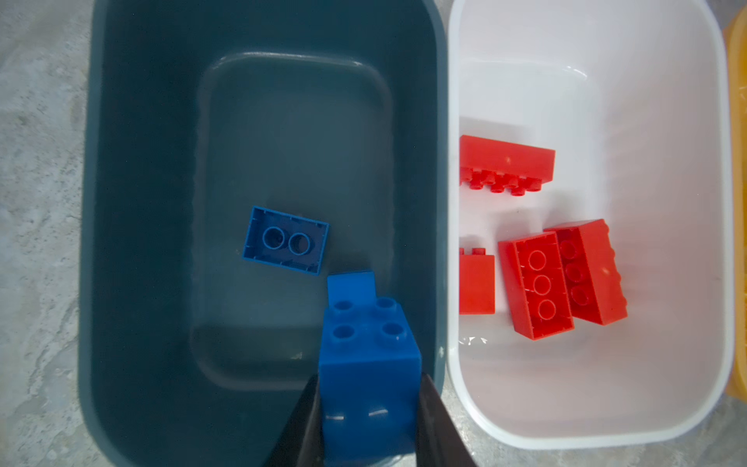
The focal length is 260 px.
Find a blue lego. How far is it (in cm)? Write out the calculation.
Pixel: (286, 240)
Opposite edges: (247, 232), (324, 249)
Apparent span = sqrt((324 - 247)^2 + (249 - 232)^2) = 79 px
Real span: about 4.8 cm
Depth = focal length * real span / apparent span = 260 * 4.8 / 79 = 15.8 cm
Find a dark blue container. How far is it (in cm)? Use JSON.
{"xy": [276, 104], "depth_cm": 18.4}
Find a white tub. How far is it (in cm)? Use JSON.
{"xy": [597, 80], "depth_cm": 20.0}
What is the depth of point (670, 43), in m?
0.163
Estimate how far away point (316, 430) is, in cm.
7.7
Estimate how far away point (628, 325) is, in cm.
18.8
